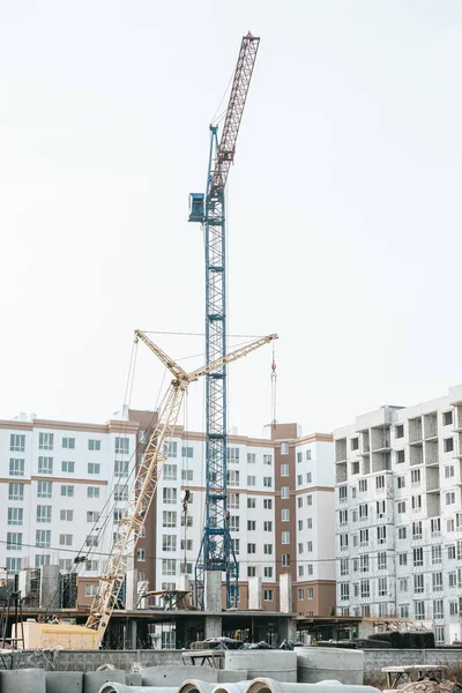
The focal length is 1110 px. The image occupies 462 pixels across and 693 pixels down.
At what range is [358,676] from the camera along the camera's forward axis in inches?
1286

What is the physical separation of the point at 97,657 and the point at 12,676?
71.9 feet

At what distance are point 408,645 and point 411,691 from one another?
48.5 m

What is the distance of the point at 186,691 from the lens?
2208 centimetres

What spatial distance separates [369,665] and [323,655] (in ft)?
65.3

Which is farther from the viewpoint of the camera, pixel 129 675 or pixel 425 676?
pixel 425 676

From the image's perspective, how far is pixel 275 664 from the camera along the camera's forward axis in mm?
31500

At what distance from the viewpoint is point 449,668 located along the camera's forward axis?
4956cm

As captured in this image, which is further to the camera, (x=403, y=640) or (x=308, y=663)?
(x=403, y=640)

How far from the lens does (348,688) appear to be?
2134cm

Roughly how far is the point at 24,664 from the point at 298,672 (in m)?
16.1

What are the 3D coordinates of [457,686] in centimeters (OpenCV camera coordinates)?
(617, 924, 3028)

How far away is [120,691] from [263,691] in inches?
188

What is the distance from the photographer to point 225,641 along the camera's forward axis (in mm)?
59281

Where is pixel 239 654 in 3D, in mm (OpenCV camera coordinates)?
(252, 8959, 32438)

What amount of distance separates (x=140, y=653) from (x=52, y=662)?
5.05 metres

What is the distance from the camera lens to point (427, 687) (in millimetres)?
28172

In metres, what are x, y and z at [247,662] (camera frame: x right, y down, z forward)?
(0.49, 9.15, 32.28)

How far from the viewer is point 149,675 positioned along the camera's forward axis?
96.4 feet

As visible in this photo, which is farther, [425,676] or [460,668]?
[460,668]

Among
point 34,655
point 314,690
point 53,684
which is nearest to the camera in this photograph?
point 314,690

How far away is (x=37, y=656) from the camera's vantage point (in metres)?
45.9

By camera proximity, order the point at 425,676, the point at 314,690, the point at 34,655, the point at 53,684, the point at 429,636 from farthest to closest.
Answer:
the point at 429,636 → the point at 34,655 → the point at 425,676 → the point at 53,684 → the point at 314,690
